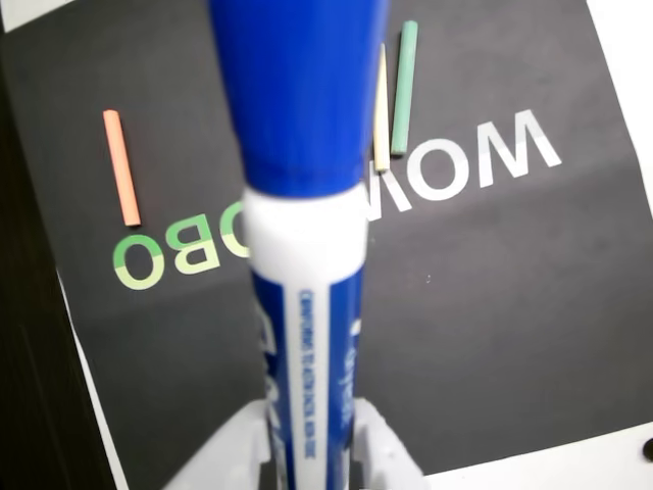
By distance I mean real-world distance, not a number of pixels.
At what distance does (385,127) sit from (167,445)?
27.2 centimetres

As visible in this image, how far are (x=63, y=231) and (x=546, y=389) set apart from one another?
0.35 m

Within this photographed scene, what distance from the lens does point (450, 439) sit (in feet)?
0.79

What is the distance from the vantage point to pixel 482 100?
227 mm

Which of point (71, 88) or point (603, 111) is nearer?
point (603, 111)

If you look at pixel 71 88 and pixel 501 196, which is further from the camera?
pixel 71 88

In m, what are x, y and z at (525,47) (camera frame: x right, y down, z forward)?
(0.127, -0.128, 0.223)

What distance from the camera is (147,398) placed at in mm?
261

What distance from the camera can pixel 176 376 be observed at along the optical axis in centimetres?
25.8

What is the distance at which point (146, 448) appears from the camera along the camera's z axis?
0.26m

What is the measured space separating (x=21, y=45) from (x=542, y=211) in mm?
388

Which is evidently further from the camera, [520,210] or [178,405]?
[178,405]

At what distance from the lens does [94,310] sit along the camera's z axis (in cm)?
26.2

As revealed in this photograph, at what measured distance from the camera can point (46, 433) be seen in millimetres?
1017

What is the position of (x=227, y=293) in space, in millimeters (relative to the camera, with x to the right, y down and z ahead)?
(-69, 30, 251)

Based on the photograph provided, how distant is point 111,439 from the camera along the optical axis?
26.5 centimetres

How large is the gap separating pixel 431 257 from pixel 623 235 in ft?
0.39
